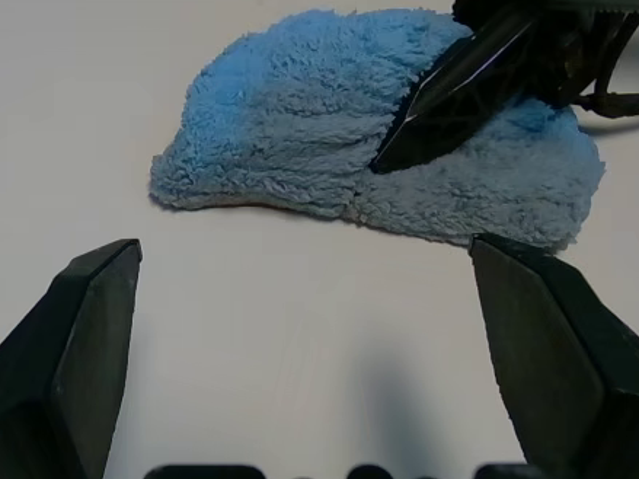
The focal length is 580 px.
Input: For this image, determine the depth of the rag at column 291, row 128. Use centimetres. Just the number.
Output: 19.6
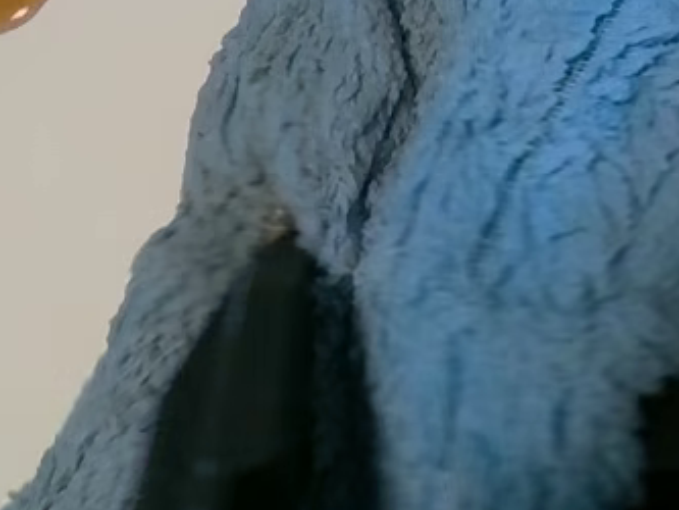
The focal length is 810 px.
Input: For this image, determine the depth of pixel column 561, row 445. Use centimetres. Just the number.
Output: 7.6
